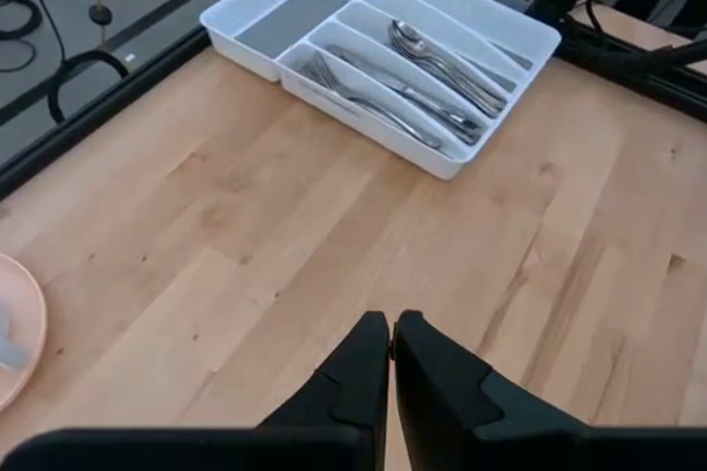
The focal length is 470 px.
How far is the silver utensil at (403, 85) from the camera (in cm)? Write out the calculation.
Physical size ≈ 20.2 cm
Edges: (351, 50), (480, 137)
Size in pixels = √((480 − 351)² + (137 − 50)²) = 156 px
Distance from the camera = focal length × physical size / size in pixels = 470 × 20.2 / 156 = 60.9 cm
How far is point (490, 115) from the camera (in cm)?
57.9
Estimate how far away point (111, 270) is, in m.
0.454
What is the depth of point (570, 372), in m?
0.440
